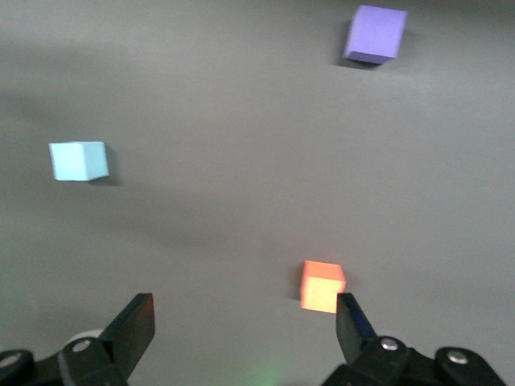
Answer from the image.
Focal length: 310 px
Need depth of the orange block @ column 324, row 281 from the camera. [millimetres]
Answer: Maybe 527 millimetres.
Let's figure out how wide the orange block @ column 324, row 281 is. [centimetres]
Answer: Around 7.4 centimetres across.
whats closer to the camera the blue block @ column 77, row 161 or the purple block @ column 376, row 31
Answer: I'd say the purple block.
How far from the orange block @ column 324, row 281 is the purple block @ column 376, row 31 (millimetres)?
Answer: Roughly 392 millimetres in a straight line.
